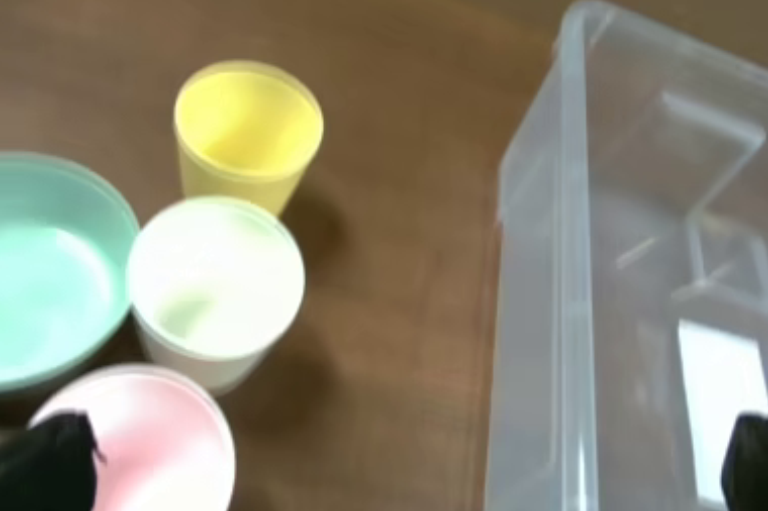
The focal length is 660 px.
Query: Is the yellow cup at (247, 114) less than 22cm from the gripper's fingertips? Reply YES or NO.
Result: NO
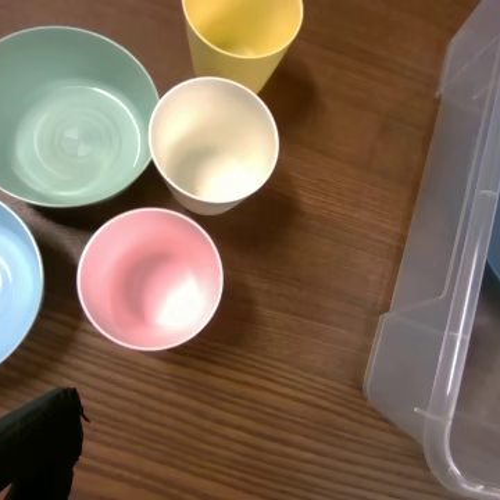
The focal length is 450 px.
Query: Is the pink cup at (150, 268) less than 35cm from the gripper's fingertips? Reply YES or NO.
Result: YES
